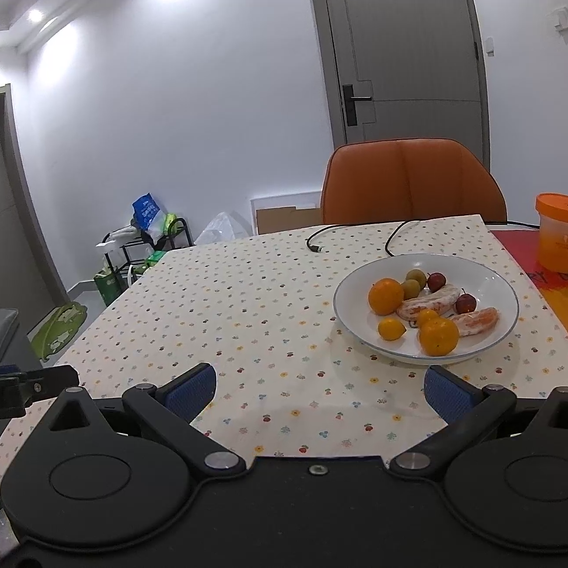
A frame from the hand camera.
Measured horizontally, which side edge of the photo is a shorter distance from the orange-lidded jar: left or right?
Options: right | left
right

Which half of the photo should I crop off to keep the small yellow fruit at pixel (390, 328), left or right?
Options: left | right
left

Which would be the incorrect pick if the instruction was 'take the one on the left in this view', the large orange at pixel (385, 296) or the orange-lidded jar?
Options: the large orange | the orange-lidded jar
the orange-lidded jar

With y measured upward from the image's bottom edge, which of the small yellow fruit at pixel (390, 328) or the orange-lidded jar comes first when sorting by y ascending?
Options: the small yellow fruit | the orange-lidded jar
the small yellow fruit

If I flick the large orange at pixel (385, 296) sideways toward whichever left-or-right border of the image is farthest, does it go left or right?
Options: right | left
left

Which side edge, right or left, would the small yellow fruit at pixel (390, 328) leave the frame through if it took the longest horizontal path out?
Options: left | right
left

